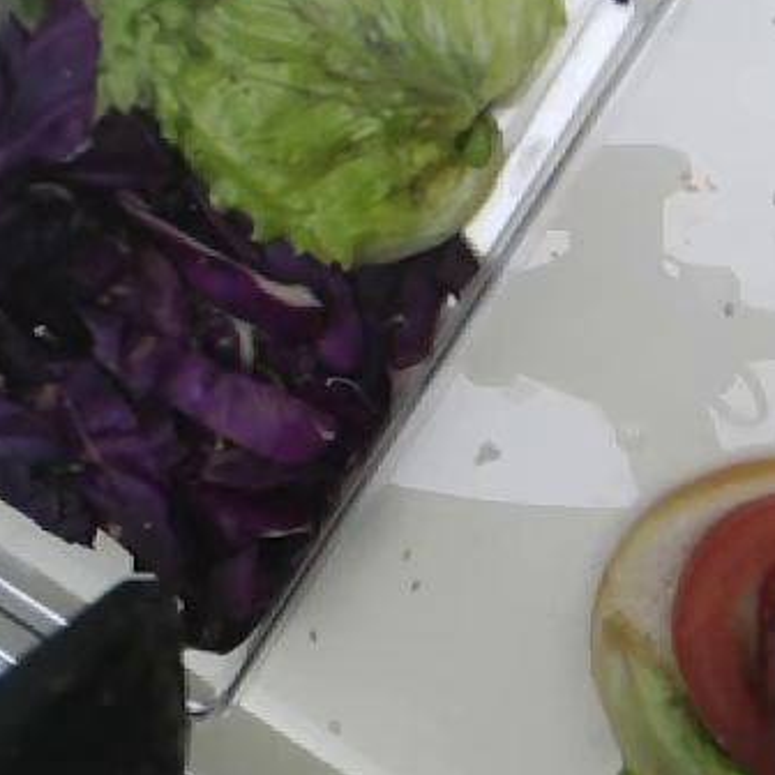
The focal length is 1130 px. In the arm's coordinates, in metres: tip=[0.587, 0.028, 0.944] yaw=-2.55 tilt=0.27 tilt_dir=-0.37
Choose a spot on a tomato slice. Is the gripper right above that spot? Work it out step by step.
Tomato slice: pixel (732, 584)
Spot straight below the gripper: (571, 415)
Offset right in the picture ≈ 0.035 m
Offset up in the picture ≈ -0.032 m
Picture right, in the arm's axes = (cos(yaw), sin(yaw)) = (cos(-2.55), sin(-2.55)) = (-0.830, -0.558)
Picture up, in the arm's axes = (-sin(yaw), cos(yaw)) = (0.558, -0.830)
Move = offset right × picture right + offset up × picture up = 0.035 × (-0.830, -0.558) + (-0.032) × (0.558, -0.830) = (-0.047, 0.007) m
New position = tip + move = (0.587, 0.028) + (-0.047, 0.007) = (0.540, 0.035) m
Length of the move = √((-0.047)² + 0.007²) = 0.048 m
Lined up (within 0.02 m)? 0.048 ≥ 0.02, so no
